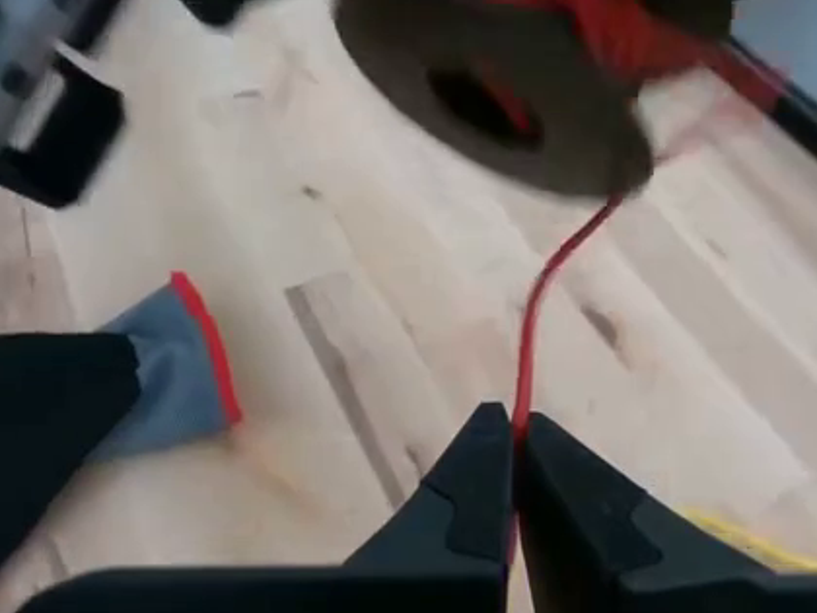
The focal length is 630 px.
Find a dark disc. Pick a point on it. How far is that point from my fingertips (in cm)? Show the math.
Where the fingertips would meet: at (515, 433), depth ≈ 10.9 cm
Dark disc: at (440, 47), depth ≈ 11.6 cm
Forward = object depth - fingertip depth = 11.6 - 10.9 = 0.7 cm
Right of the fingertips ≈ -1.3 cm
Down from the fingertips ≈ -7.0 cm
Distance = sqrt(forward^2 + right^2 + down^2) = sqrt(0.7^2 + (-1.3)^2 + (-7.0)^2) = 7.2 cm
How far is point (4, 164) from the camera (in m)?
0.130
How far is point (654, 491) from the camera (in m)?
0.272
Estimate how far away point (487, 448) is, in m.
0.087
